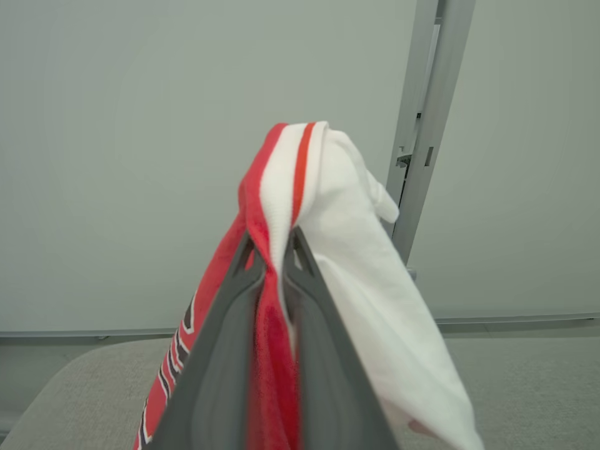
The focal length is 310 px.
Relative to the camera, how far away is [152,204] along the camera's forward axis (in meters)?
0.53

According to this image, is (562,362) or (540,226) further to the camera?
(540,226)

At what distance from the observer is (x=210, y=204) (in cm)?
53.7

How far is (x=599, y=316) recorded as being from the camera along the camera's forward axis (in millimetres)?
767

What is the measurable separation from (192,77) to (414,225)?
467 mm

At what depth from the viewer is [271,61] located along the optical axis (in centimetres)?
43.0

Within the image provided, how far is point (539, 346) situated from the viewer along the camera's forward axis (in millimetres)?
402

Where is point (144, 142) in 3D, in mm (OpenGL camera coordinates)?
(-254, 136, -468)

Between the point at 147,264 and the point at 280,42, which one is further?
the point at 147,264

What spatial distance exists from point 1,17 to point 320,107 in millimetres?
474

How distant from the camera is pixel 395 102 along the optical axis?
480mm

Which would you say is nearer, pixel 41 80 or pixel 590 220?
pixel 41 80

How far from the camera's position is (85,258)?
0.57 meters

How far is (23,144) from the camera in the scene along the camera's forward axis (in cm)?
44.4

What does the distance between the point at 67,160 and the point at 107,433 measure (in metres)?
0.42

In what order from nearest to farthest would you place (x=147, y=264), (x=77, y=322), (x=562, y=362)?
(x=562, y=362) → (x=147, y=264) → (x=77, y=322)

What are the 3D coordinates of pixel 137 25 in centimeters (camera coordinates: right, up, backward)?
(-22.4, 27.7, -38.5)

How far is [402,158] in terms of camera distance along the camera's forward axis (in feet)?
1.74

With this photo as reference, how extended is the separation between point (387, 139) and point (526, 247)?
38.3 cm

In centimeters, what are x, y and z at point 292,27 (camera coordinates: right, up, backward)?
(-1.0, 27.4, -41.2)

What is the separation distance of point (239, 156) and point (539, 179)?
52.3 cm

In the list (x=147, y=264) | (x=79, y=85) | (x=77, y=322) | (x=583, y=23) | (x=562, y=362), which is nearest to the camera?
(x=562, y=362)

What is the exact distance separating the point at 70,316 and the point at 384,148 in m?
0.75
